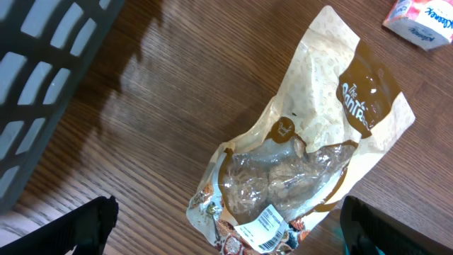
Question: Give the along-axis distance from the fingertip plane to the snack bag located at (282, 172).
Answer: about 81 millimeters

Question: Teleop question: on the wrist feed, do I drive up or down to aim at the white barcode sticker located at (262, 232)?
Answer: down

Question: Guess how far the white barcode sticker located at (262, 232) is from the lens.
Answer: about 195 millimeters

Question: Relative to the gripper, how far over to the left or right is the snack bag located at (282, 172)?
Answer: 45 millimeters to the right

Question: left/right distance from the fingertips to the white barcode sticker located at (262, 232)
Answer: 30 millimeters to the right

